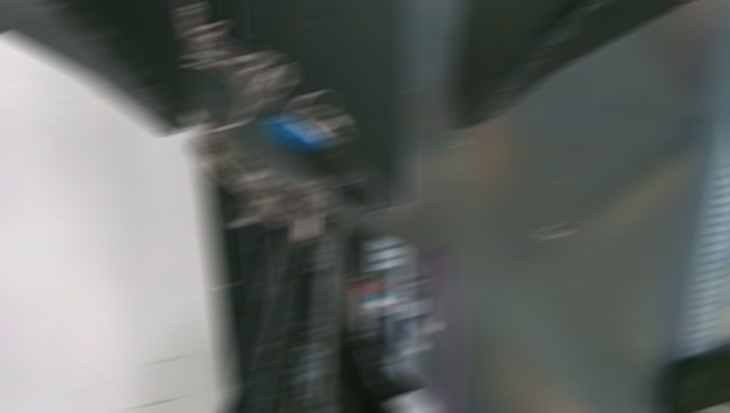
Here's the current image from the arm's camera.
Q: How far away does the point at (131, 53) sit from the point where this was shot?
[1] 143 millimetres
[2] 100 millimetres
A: [2] 100 millimetres
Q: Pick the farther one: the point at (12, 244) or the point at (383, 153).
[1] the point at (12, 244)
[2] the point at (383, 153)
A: [2] the point at (383, 153)
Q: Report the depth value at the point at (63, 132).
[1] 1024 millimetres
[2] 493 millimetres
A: [2] 493 millimetres
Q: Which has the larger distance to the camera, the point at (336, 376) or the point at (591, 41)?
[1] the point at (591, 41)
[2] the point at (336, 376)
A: [2] the point at (336, 376)
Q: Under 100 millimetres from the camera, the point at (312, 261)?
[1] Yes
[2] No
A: [2] No
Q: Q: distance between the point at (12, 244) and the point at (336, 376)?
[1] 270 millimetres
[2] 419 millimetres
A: [2] 419 millimetres
